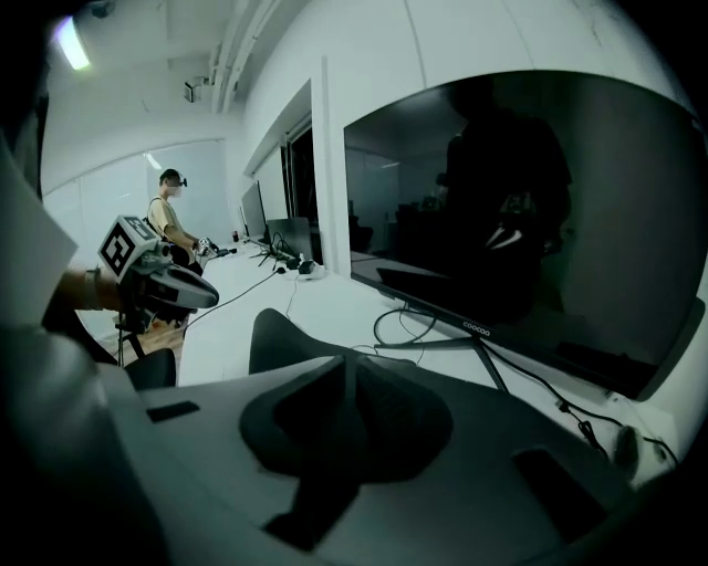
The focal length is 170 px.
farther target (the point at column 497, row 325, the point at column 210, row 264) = point at column 210, row 264
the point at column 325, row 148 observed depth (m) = 0.644
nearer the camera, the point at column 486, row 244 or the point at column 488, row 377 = point at column 486, row 244
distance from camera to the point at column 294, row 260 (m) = 0.781
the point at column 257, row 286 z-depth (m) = 0.670
